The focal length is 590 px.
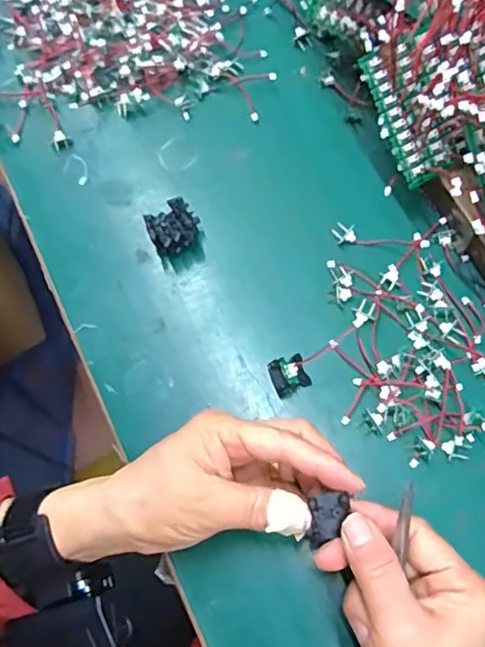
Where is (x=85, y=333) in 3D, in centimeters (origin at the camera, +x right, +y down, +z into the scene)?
(-10.2, 0.8, 39.6)

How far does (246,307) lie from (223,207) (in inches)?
3.08

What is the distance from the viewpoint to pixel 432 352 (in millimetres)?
357

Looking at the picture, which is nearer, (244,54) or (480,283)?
(480,283)

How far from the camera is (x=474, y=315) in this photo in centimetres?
36.7

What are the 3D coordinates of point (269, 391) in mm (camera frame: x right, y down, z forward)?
(18, 43, 367)

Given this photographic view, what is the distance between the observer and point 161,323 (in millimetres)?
393

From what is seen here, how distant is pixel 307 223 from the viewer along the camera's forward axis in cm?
40.6

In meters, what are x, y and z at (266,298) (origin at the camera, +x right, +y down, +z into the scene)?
(0.017, -0.015, 0.392)

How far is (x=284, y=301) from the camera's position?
389 mm

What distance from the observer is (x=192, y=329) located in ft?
1.28

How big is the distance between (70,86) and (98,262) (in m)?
0.15

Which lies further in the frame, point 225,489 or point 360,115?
point 360,115

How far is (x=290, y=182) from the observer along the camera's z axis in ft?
1.38

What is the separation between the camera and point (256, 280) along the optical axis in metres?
0.40

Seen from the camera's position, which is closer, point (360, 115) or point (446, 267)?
point (446, 267)

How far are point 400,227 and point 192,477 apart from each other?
0.22 metres

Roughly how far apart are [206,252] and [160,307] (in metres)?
0.05

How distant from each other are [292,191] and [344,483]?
21.9cm

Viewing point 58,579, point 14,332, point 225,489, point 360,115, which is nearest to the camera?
point 225,489

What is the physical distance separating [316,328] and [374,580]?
0.567ft

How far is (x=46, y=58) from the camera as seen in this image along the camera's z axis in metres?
0.48

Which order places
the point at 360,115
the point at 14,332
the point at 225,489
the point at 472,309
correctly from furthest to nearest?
1. the point at 14,332
2. the point at 360,115
3. the point at 472,309
4. the point at 225,489
